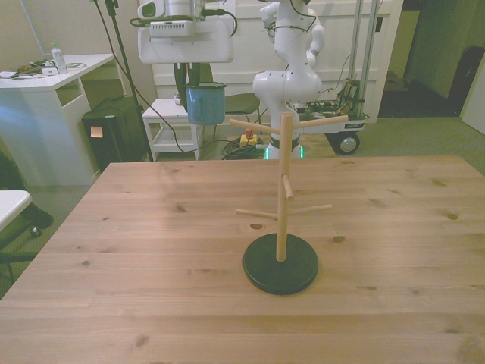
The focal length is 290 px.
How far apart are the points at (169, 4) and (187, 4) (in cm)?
3.4
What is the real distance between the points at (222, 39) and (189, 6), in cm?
8.2
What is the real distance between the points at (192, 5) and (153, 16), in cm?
8.2
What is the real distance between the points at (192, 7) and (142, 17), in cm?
10.7
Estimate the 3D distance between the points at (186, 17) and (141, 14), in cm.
9.4
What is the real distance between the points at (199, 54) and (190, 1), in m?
0.091
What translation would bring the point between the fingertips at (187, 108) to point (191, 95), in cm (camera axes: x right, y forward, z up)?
1.1, -1.7, 2.3
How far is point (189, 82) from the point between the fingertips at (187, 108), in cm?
5.6
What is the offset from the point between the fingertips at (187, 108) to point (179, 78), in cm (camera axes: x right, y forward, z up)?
-1.1, -2.8, 5.5
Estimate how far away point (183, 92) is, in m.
0.624
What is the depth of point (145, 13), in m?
0.570
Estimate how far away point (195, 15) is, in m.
0.558
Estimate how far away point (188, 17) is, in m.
0.555
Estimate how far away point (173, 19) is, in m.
0.563
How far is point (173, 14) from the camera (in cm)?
54.8
